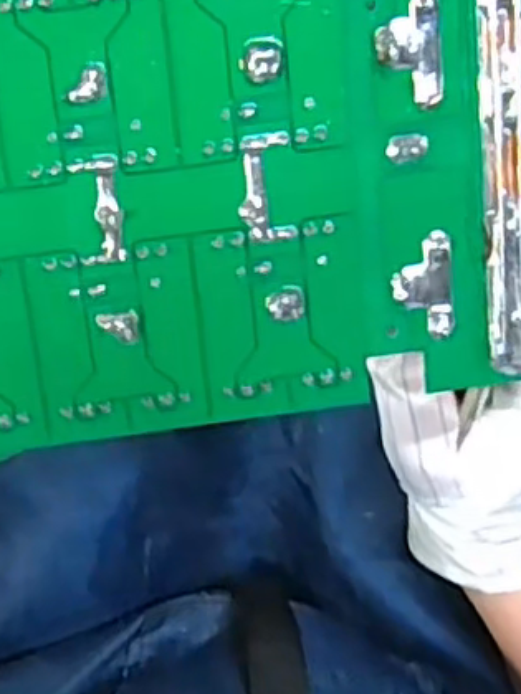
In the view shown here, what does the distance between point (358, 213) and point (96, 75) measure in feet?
0.264

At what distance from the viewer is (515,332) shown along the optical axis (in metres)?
0.278

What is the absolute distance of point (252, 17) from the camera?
0.241m

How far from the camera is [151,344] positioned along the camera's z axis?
0.264m

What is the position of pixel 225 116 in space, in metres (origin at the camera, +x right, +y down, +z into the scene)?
(-0.009, -0.061, 0.248)

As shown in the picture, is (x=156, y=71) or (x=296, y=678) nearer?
(x=156, y=71)

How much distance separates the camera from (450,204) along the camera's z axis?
267mm

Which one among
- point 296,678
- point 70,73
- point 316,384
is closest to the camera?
point 70,73

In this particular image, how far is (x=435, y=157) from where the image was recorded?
0.261 metres

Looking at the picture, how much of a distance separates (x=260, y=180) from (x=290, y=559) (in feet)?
0.798

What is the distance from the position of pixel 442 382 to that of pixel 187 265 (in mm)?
81

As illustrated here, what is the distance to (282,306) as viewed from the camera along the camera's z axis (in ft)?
0.873

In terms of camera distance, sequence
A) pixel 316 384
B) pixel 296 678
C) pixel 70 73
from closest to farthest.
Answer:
pixel 70 73 → pixel 316 384 → pixel 296 678

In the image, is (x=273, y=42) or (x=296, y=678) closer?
(x=273, y=42)

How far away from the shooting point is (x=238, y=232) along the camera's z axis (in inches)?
10.16

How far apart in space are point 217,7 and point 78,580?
24.8cm

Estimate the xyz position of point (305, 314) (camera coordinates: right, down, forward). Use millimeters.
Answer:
(12, -9, 269)

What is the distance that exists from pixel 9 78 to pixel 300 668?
270mm

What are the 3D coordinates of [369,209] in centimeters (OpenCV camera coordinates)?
(2.9, -3.8, 26.3)

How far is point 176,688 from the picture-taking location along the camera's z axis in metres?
0.399

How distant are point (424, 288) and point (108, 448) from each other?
0.162 m

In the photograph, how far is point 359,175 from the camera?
259mm
